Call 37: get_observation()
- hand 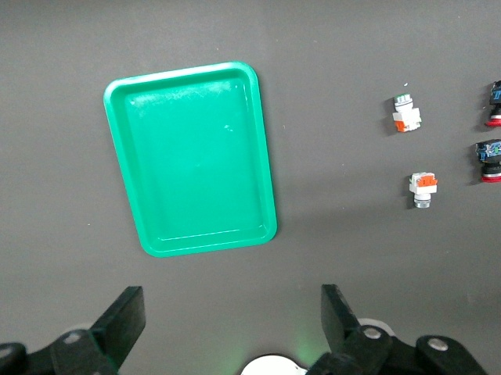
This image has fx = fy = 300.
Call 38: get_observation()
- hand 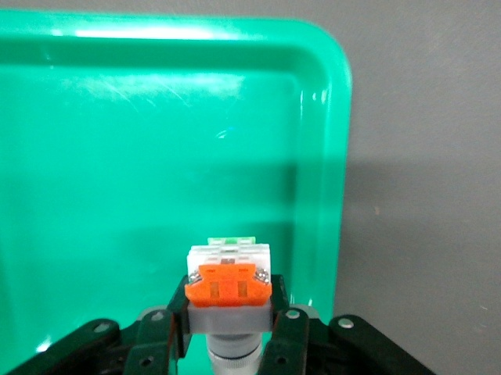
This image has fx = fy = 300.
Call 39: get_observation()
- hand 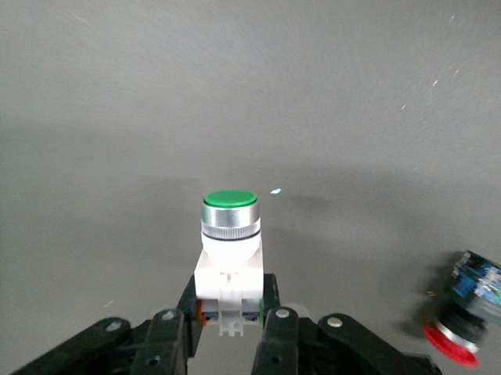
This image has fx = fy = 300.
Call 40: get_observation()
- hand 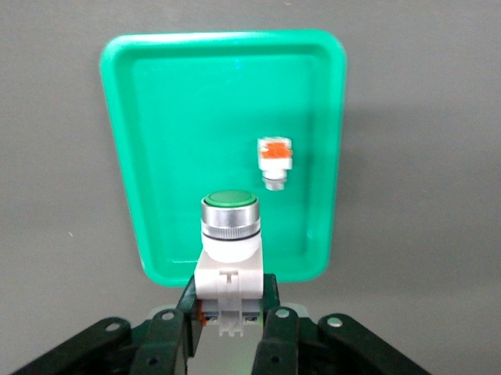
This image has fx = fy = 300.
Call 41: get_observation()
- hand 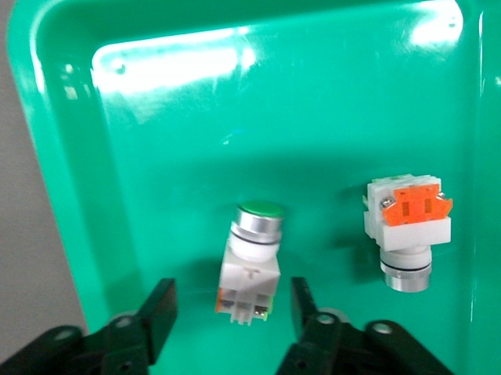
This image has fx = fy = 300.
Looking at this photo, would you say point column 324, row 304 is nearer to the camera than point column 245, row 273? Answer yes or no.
no
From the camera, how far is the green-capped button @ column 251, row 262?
16.0 cm
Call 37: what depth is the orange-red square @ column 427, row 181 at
55.4 cm
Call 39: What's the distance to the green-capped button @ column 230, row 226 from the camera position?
13.6 cm
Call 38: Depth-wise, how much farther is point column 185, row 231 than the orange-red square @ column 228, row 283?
9.0 cm
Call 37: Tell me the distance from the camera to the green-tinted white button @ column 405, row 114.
51.7 cm
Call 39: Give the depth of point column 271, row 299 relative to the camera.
13.4 cm
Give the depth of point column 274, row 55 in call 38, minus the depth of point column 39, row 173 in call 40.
-21.4 cm
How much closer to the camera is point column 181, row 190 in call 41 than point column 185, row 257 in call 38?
4.4 cm
